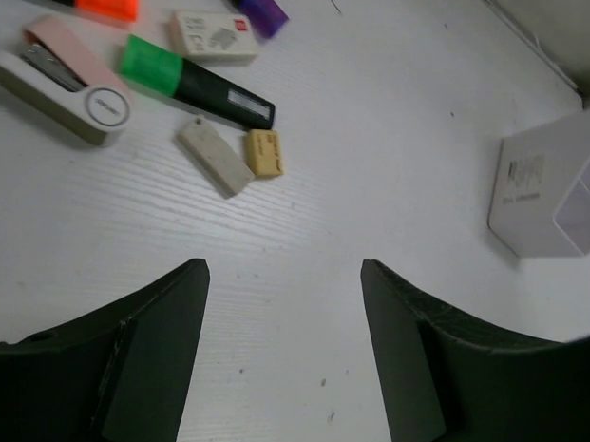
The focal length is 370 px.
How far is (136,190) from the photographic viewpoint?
0.222m

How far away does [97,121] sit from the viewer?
0.190 m

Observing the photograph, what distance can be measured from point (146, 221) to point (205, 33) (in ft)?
0.421

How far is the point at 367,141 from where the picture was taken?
340 mm

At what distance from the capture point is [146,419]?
0.296 ft

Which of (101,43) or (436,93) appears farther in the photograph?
(436,93)

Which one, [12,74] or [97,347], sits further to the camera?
[12,74]

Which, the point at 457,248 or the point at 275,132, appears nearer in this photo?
the point at 275,132

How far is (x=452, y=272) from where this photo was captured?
1.275 ft

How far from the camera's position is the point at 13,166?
190mm

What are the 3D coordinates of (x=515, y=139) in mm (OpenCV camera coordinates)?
(283, -105, 472)

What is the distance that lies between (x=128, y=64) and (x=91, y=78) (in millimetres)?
28

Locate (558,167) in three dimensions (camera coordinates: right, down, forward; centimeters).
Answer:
(28.9, -5.8, 40.2)

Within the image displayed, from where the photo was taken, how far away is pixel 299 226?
0.285m

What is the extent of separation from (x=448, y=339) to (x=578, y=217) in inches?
18.55

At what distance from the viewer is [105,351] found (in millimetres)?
72
